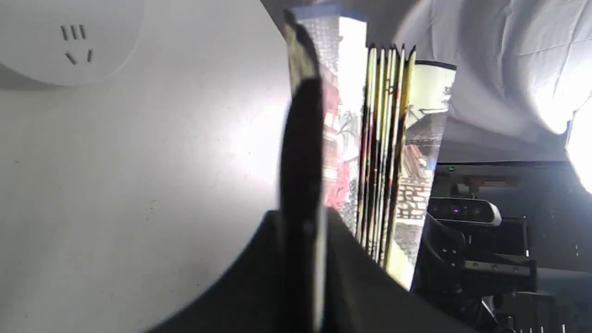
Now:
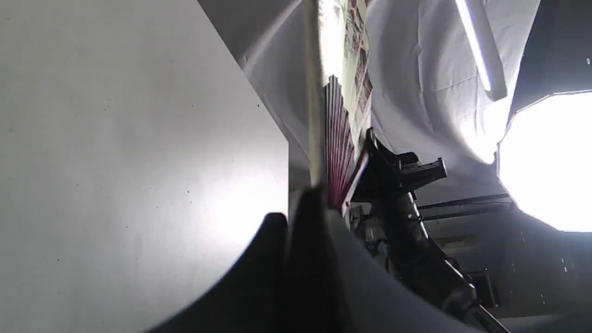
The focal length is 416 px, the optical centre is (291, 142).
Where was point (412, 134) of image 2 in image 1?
[480, 97]
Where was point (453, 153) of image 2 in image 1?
[521, 118]
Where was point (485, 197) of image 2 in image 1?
[542, 162]
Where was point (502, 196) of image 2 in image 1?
[562, 164]
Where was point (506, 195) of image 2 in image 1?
[566, 163]
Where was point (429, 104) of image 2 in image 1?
[507, 68]
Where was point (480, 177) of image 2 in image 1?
[545, 145]
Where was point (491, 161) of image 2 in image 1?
[562, 130]
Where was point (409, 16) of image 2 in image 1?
out of view
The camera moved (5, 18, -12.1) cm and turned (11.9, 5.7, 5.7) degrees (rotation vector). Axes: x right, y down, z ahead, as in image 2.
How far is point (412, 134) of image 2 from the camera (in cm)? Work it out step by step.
In image 1: (480, 97)
Lens distortion: small
With the camera's turn undone = (480, 97) rotated by (-11.9, -5.7, -5.7) degrees = (430, 168)
Disparity in y = 168 - 134 = 34 px
Pixels from centre = 168 - 142 = 26 px
Depth = (focal length · move down - pixels from centre · move ahead) / disparity = (416 · 18 - 26 · (-12.1)) / 34 = (7488 - (-314.6)) / 34 = 7802.6 / 34 = 229.5 cm
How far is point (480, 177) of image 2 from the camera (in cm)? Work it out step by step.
In image 1: (545, 145)
Lens distortion: small
With the camera's turn undone = (545, 145) rotated by (-11.9, -5.7, -5.7) degrees = (498, 208)
Disparity in y = 208 - 177 = 31 px
Pixels from centre = 208 - 142 = 66 px
Depth = (focal length · move down - pixels from centre · move ahead) / disparity = (416 · 18 - 66 · (-12.1)) / 31 = (7488 - (-798.6)) / 31 = 8286.6 / 31 = 267.3 cm
